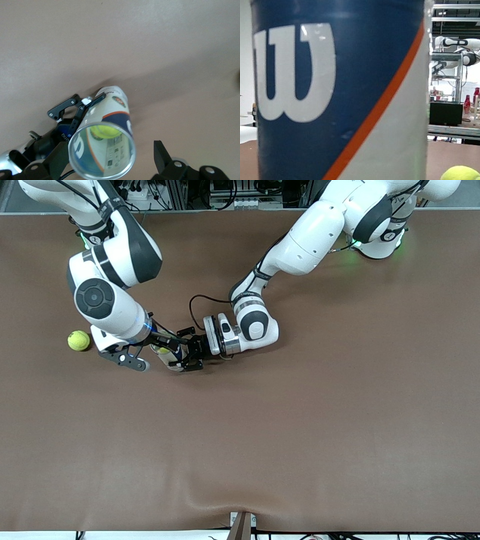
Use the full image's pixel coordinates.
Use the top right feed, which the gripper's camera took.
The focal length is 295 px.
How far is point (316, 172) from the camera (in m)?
0.092
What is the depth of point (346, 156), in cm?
9.1
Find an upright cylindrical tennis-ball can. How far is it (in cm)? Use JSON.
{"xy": [342, 134], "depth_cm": 9.0}
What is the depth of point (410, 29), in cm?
9.4
